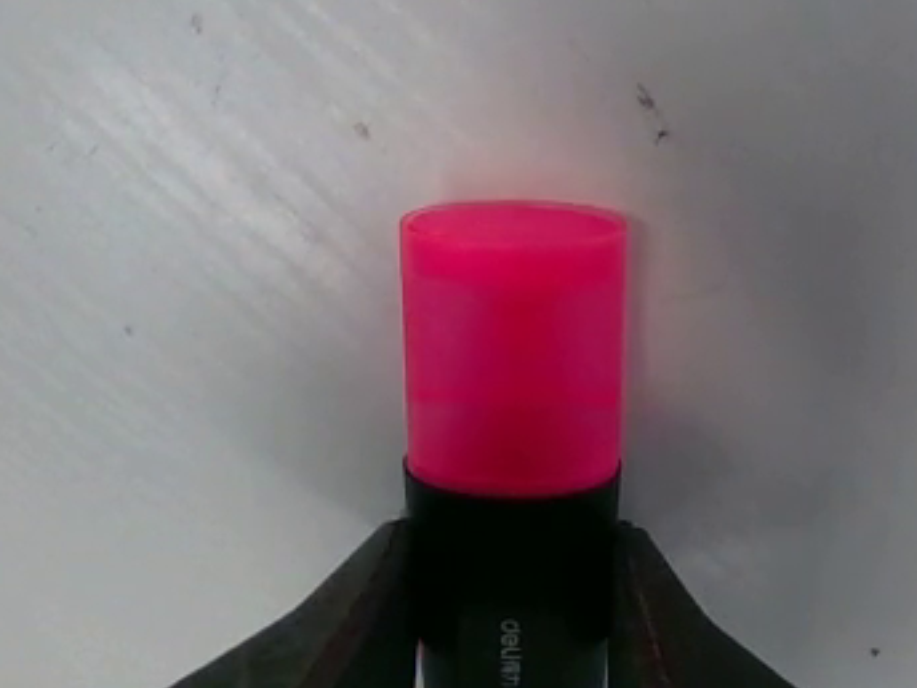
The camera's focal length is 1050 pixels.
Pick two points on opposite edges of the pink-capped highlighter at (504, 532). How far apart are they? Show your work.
True span ≈ 2.5 cm
Edge pixels: (414, 532), (614, 532)
Span in the image = 614 - 414 = 200 px
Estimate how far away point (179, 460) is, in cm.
14.6
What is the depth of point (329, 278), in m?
0.132
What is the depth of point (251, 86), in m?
0.121
